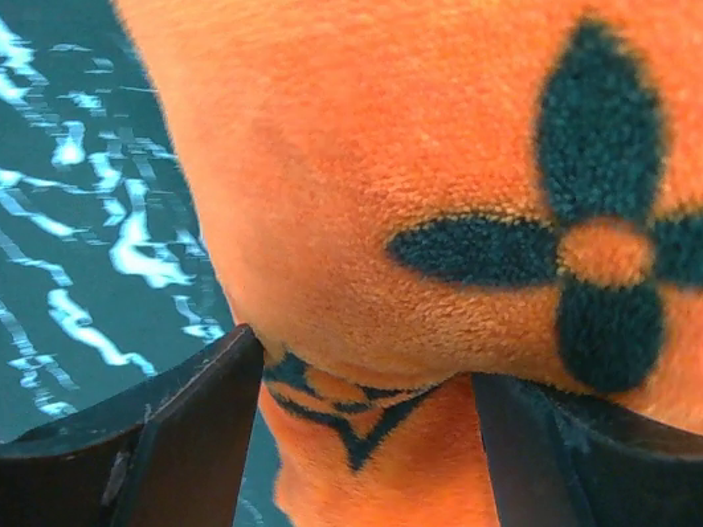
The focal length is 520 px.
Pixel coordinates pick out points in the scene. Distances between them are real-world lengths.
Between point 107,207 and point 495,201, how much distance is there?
0.22 m

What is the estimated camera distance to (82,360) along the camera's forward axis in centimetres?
28.5

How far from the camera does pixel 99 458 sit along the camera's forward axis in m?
0.06

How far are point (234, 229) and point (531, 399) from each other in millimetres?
74

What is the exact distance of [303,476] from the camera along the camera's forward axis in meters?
0.16

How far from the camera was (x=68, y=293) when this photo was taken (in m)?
0.27

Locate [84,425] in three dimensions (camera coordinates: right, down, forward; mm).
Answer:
(-39, 23, 76)

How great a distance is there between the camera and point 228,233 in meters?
0.12

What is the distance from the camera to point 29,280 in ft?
0.89

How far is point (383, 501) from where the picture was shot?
14.7 cm

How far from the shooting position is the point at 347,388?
5.23 inches

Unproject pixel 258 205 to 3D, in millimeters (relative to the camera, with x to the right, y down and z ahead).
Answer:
(-20, -13, 114)

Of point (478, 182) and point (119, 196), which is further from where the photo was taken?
point (119, 196)

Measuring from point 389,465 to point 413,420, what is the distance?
16 millimetres

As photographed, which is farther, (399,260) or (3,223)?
(3,223)

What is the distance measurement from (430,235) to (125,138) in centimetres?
20.2

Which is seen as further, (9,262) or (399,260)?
(9,262)
